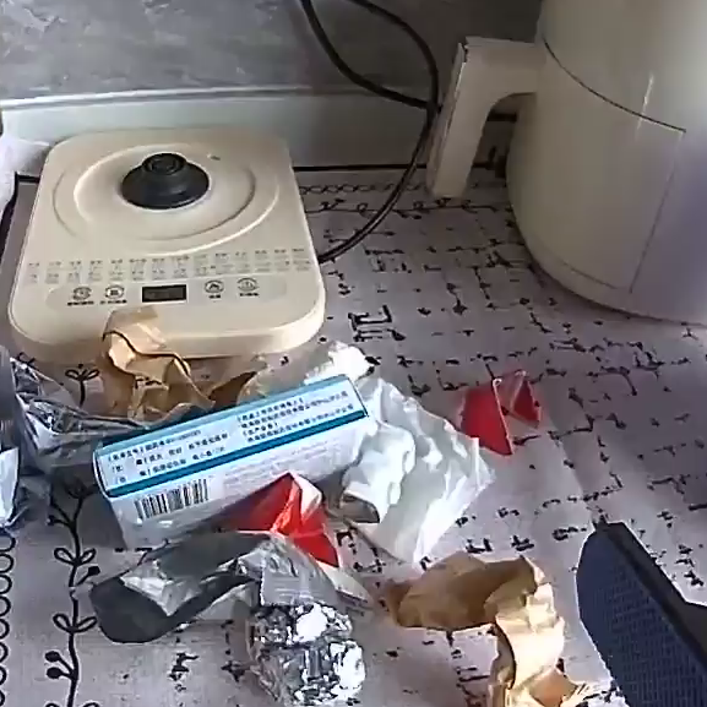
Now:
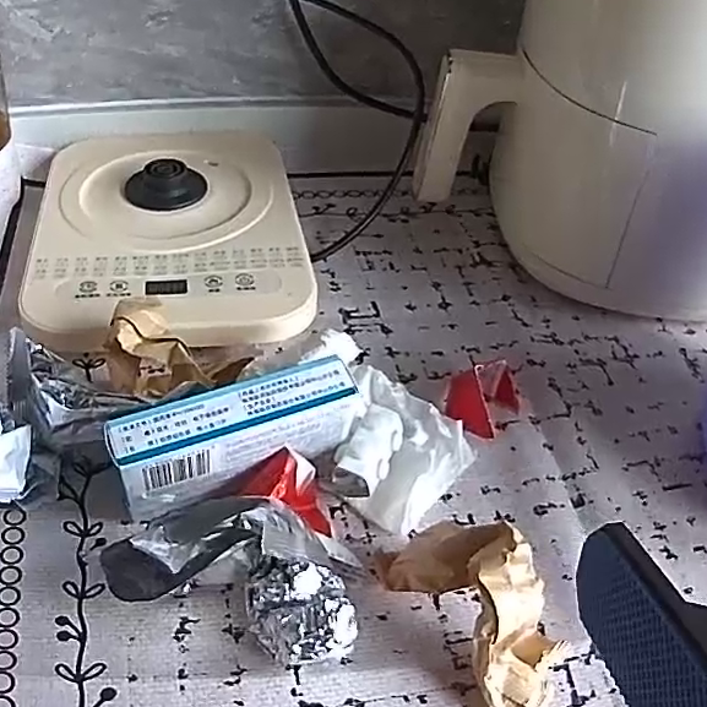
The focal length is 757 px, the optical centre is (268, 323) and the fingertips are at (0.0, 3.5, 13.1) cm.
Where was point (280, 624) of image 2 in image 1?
[282, 668]
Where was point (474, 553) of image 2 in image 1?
[492, 592]
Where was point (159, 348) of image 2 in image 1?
[155, 364]
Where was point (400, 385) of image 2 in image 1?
[412, 398]
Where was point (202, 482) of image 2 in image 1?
[200, 509]
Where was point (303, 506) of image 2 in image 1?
[308, 535]
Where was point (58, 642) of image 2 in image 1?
[48, 680]
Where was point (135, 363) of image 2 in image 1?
[129, 378]
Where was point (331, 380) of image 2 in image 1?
[338, 402]
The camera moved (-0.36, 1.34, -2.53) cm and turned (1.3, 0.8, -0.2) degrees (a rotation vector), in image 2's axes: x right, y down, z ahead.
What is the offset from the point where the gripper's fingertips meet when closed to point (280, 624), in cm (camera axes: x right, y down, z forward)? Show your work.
In image 1: (282, 668)
Lens distortion: too large to triangulate
Depth ~ 27.0 cm
Right of the camera ~ 0.4 cm
Down from the camera ~ 11.4 cm
Offset = (right, down, depth) - fingertips = (0.4, 11.4, 27.0) - (0.0, 3.5, 13.1) = (0.4, 7.9, 13.9) cm
Is that point where the fingertips would close? no
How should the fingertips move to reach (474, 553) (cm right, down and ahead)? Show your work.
In image 1: (492, 592)
Lens distortion: too large to triangulate
Depth ~ 27.7 cm
Right of the camera ~ 8.0 cm
Down from the camera ~ 8.9 cm
Offset = (right, down, depth) - fingertips = (8.0, 8.9, 27.7) - (0.0, 3.5, 13.1) = (8.0, 5.4, 14.6) cm
Is that point where the fingertips would close? no
